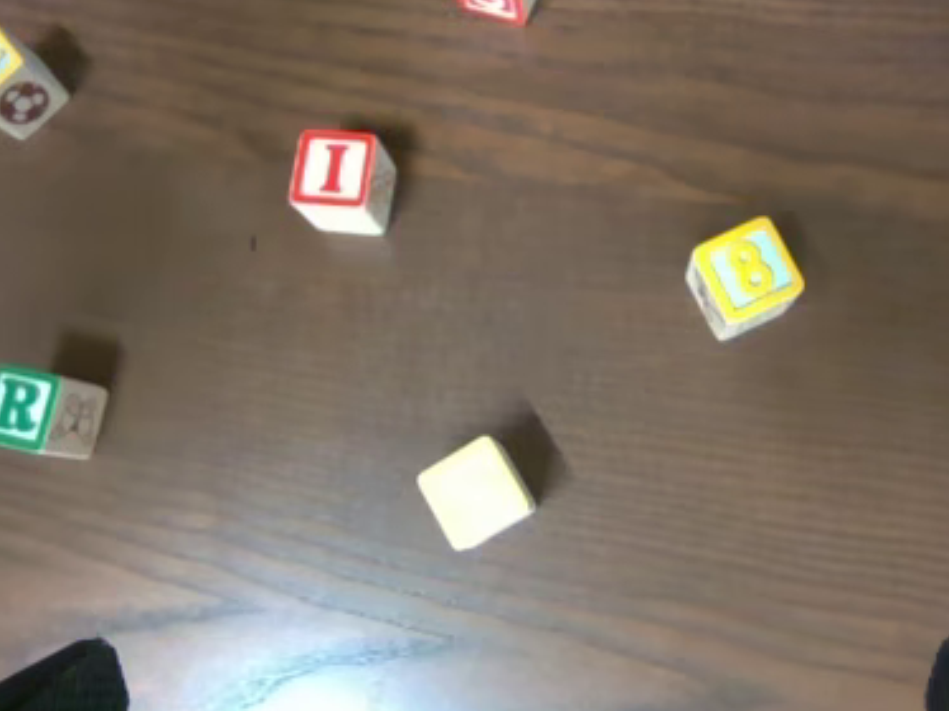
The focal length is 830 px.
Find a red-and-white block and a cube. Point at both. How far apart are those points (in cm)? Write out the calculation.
Red-and-white block: at (346, 176), depth ~ 30.6 cm
Cube: at (475, 491), depth ~ 28.4 cm
Offset across the image ~ 12.5 cm
Depth offset = 30.6 - 28.4 = 2.2 cm
Straight-line distance = sqrt(offset across the image**2 + depth offset**2) = sqrt(12.5**2 + 2.2**2) = 12.7 cm
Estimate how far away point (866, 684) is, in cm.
28.6
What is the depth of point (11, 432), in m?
0.309
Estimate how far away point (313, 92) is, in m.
0.347
